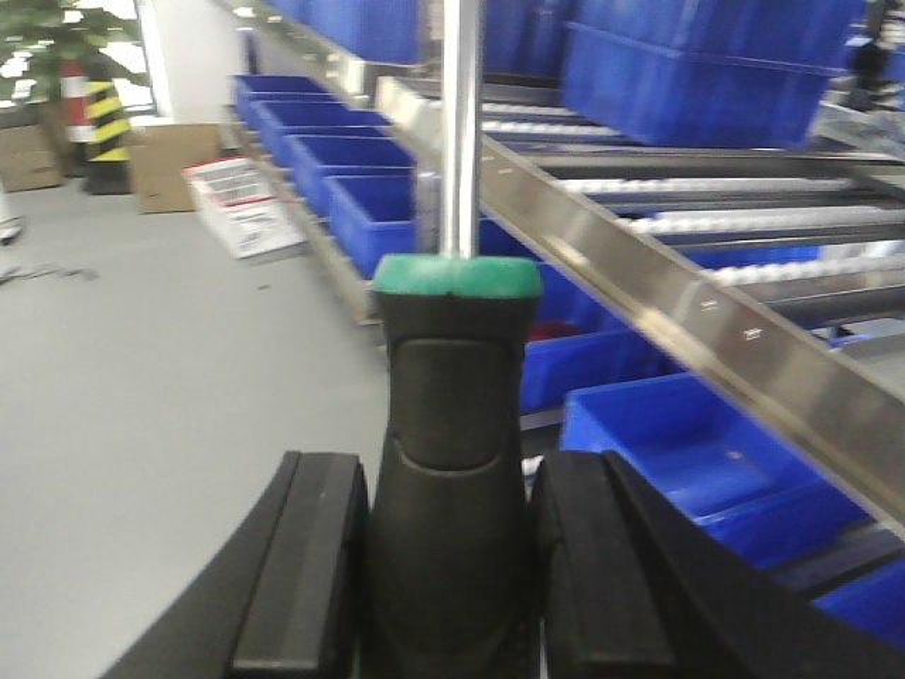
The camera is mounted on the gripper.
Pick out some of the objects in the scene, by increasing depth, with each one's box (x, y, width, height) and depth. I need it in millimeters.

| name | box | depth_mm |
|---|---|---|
| blue plastic bin | [814, 559, 91, 89] | 921 |
| blue plastic bin | [564, 24, 276, 125] | 1263 |
| blue plastic bin | [561, 373, 304, 194] | 1322 |
| blue plastic bin | [520, 263, 160, 149] | 1383 |
| blue plastic bin | [485, 0, 47, 74] | 1647 |
| blue plastic bin | [327, 175, 202, 104] | 2035 |
| blue plastic bin | [288, 136, 125, 80] | 2350 |
| blue plastic bin | [252, 102, 138, 65] | 2628 |
| white crate | [184, 157, 120, 102] | 2711 |
| cardboard box | [129, 124, 92, 90] | 2968 |
| cardboard box | [0, 122, 64, 70] | 3168 |

